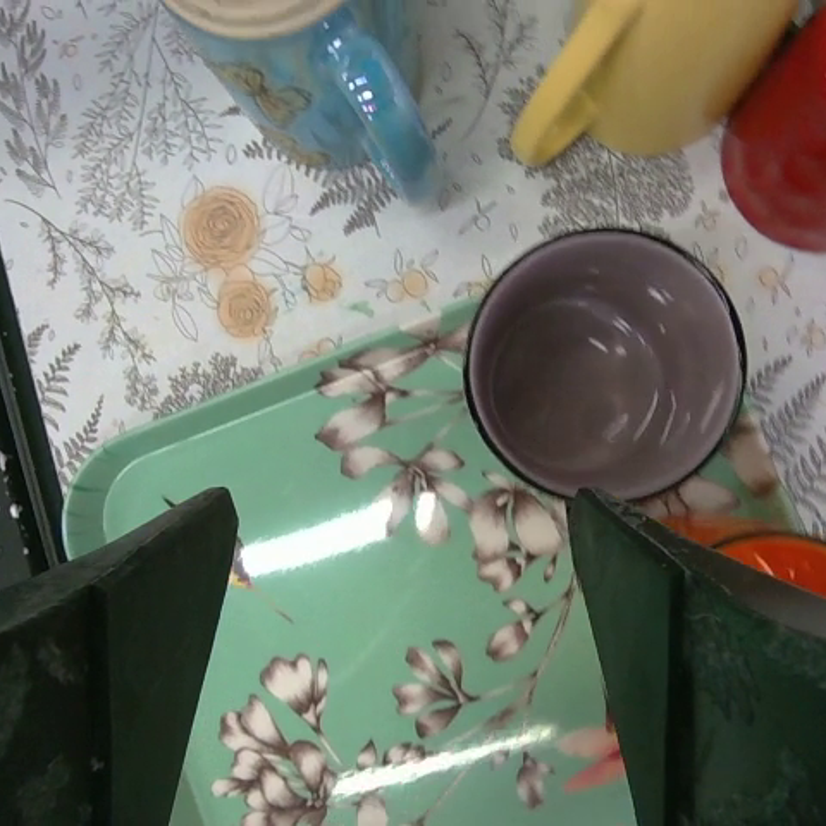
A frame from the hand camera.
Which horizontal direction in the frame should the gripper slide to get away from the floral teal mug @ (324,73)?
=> Right.
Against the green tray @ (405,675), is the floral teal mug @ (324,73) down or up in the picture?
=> Up.
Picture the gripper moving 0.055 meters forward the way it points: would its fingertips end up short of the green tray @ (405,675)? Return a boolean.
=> False
